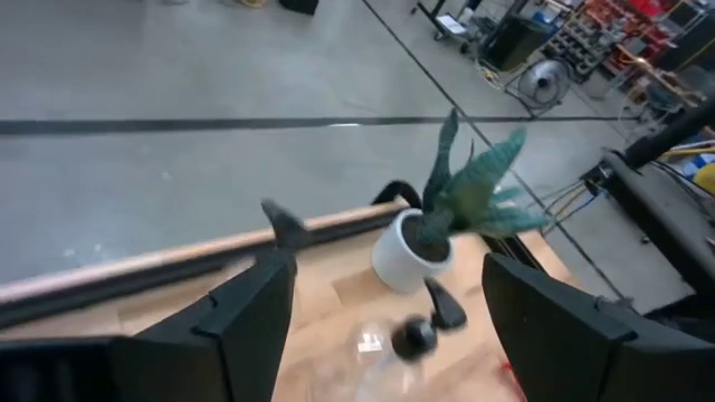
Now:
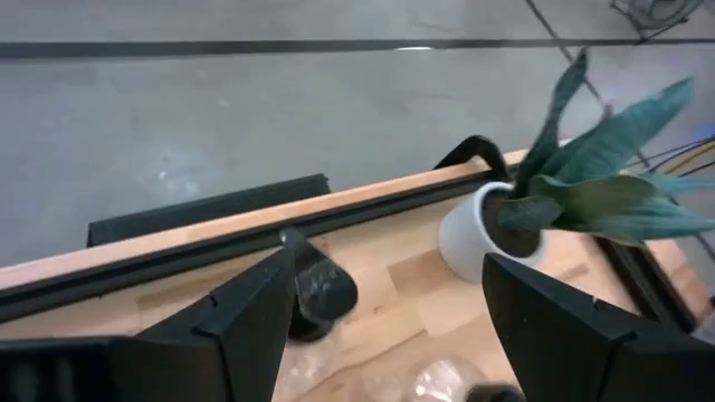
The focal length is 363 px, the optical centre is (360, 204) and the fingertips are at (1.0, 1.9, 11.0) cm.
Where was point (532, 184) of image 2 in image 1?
[434, 203]
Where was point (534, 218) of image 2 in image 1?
[438, 227]
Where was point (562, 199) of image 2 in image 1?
[453, 207]
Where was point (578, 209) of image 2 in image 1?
[464, 214]
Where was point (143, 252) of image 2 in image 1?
[127, 269]
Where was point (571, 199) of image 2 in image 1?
[458, 206]
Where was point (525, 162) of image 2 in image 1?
[428, 187]
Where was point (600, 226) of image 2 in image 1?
[482, 226]
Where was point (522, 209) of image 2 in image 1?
[430, 222]
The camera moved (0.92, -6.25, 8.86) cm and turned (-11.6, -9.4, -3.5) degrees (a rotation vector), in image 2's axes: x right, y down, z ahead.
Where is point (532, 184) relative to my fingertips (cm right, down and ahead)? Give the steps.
In image 1: (434, 203)
Lens distortion: small
With the camera's turn undone = (434, 203) rotated by (11.6, 9.4, 3.5) degrees = (503, 133)
Shift in y = 133 - 184 = -51 px
Pixels from centre = 133 - 204 = -71 px
Depth = (focal length · move down - pixels from centre · move ahead) / shift = (363 · (-6.25) - (-71) · 8.86) / (-51) = (-2268.75 - (-629.06)) / (-51) = -1639.69 / (-51) = 32.2 cm
Right of the camera = (x - centre x) · depth / focal length = (532 - 360) · 32.2 / 363 = 15.3 cm
Down from the camera = (y - centre y) · depth / focal length = (184 - 204) · 32.2 / 363 = -1.8 cm
Offset = (right, down, depth) - fingertips = (15.3, -1.8, 32.2) - (1.0, 1.9, 11.0) = (14.3, -3.7, 21.2) cm
Would closing now pinch that exact spot? no
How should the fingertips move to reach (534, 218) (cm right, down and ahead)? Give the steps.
In image 1: (438, 227)
Lens distortion: small
With the camera's turn undone = (438, 227) rotated by (11.6, 9.4, 3.5) degrees = (505, 159)
Shift in y = 159 - 218 = -59 px
Pixels from centre = 159 - 204 = -45 px
Depth = (focal length · move down - pixels from centre · move ahead) / shift = (363 · (-6.25) - (-45) · 8.86) / (-59) = (-2268.75 - (-398.7)) / (-59) = -1870.05 / (-59) = 31.7 cm
Right of the camera = (x - centre x) · depth / focal length = (534 - 360) · 31.7 / 363 = 15.2 cm
Down from the camera = (y - centre y) · depth / focal length = (218 - 204) · 31.7 / 363 = 1.2 cm
Offset = (right, down, depth) - fingertips = (15.2, 1.2, 31.7) - (1.0, 1.9, 11.0) = (14.2, -0.7, 20.7) cm
Would closing now pinch that exact spot? no
